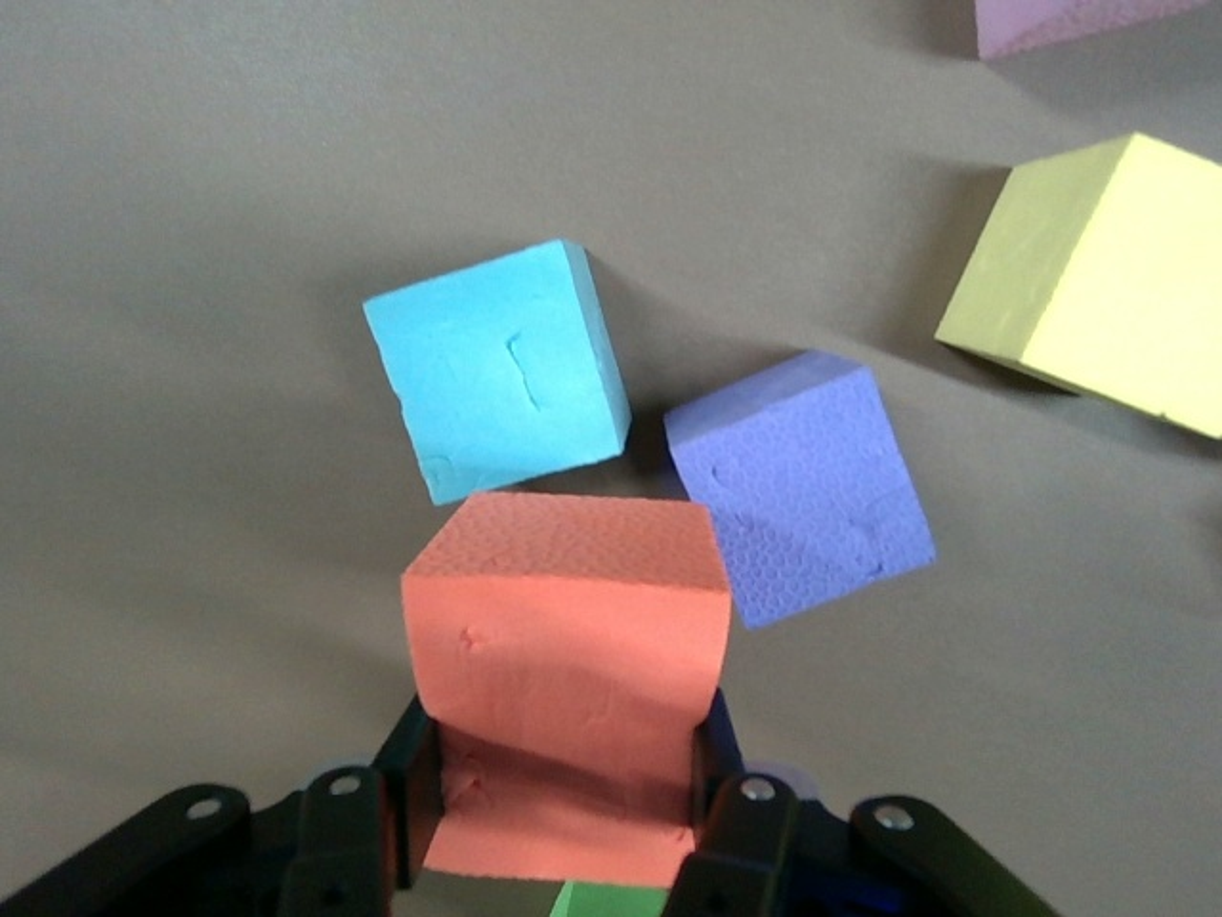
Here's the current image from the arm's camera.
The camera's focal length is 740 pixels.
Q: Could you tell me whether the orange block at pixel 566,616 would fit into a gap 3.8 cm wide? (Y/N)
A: N
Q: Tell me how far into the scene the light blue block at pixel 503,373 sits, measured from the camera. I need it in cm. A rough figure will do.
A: It's roughly 20 cm from the lens.
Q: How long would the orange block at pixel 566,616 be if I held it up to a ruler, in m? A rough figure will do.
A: Roughly 0.08 m.
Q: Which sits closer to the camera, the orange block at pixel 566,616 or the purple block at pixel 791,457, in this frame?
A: The orange block is the nearer one.
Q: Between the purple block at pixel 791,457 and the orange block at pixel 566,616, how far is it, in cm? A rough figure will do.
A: roughly 10 cm
